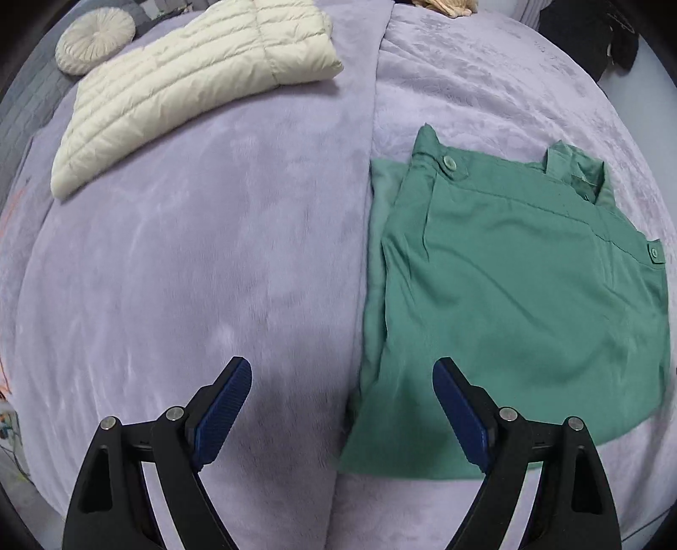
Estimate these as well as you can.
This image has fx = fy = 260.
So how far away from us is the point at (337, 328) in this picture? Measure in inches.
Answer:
7.3 inches
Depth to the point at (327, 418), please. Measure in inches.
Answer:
6.6 inches
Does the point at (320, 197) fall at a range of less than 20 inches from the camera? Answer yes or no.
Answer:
yes
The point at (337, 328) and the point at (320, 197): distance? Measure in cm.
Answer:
10.3 centimeters
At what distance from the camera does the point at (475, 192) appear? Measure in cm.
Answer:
20.5 centimeters
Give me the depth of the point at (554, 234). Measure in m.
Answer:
0.195 meters
